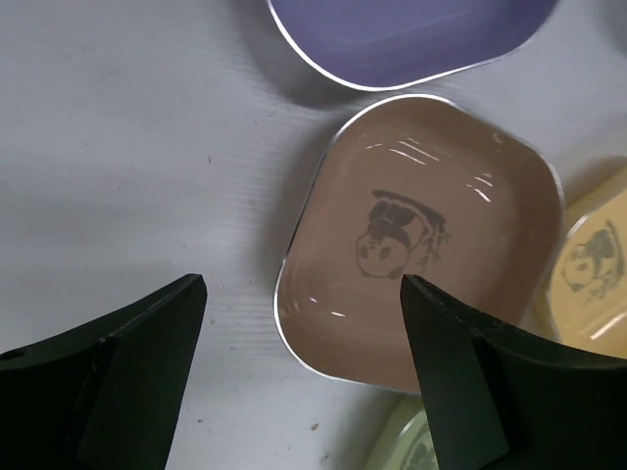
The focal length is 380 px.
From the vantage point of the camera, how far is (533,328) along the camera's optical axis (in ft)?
0.831

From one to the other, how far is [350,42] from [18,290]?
195 millimetres

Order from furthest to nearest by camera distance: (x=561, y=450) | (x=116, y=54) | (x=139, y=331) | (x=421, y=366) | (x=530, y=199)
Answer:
(x=530, y=199), (x=116, y=54), (x=421, y=366), (x=139, y=331), (x=561, y=450)

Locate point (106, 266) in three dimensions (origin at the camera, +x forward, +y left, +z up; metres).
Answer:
(0.183, 0.101, -0.013)

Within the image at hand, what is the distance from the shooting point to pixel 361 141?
19.0cm

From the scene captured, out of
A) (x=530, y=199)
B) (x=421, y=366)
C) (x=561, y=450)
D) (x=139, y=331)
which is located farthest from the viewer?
(x=530, y=199)

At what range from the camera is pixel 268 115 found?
0.184m

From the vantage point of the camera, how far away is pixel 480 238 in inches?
8.96

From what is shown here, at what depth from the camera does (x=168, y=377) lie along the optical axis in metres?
0.112

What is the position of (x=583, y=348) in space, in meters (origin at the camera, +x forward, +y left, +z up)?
(0.271, -0.191, -0.077)

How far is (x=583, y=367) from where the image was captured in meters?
0.055

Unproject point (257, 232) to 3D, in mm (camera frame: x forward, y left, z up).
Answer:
(198, 30, 4)

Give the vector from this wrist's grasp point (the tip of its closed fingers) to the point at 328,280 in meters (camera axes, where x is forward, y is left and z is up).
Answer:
(0.062, -0.013, -0.006)

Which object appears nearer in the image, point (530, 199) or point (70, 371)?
point (70, 371)

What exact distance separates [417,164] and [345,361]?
0.112 metres

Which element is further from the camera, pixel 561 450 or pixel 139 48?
pixel 139 48

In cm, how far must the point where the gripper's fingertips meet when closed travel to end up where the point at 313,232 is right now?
5.8

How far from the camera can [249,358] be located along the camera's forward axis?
215mm

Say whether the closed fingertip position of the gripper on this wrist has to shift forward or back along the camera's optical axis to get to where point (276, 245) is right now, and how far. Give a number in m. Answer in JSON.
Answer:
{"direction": "forward", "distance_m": 0.052}

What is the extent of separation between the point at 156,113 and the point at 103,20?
0.041 m

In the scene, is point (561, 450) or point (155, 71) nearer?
point (561, 450)

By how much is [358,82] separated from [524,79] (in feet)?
0.372

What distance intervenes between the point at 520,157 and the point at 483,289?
0.082 metres

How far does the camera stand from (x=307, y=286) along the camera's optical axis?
0.209 meters

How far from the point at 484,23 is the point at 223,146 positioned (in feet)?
0.467

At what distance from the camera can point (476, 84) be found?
207 mm

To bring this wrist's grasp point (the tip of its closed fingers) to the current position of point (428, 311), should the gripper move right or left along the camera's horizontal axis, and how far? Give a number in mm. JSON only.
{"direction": "right", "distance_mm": 39}
